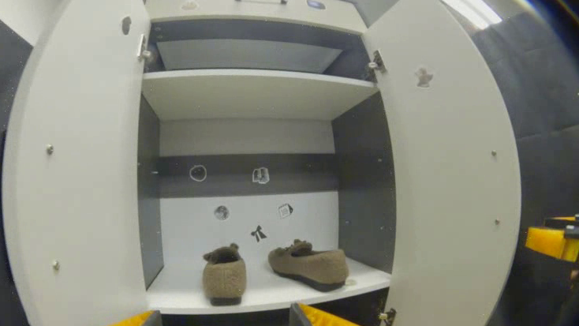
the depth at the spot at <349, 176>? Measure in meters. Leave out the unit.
0.695
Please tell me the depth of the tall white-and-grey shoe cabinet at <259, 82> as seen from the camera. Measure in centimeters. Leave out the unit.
49.4
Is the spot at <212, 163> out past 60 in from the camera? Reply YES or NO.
NO.
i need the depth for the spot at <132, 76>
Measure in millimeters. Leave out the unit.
323
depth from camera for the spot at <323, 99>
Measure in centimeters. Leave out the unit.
60.5
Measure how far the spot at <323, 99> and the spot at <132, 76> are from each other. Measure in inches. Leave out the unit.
17.0
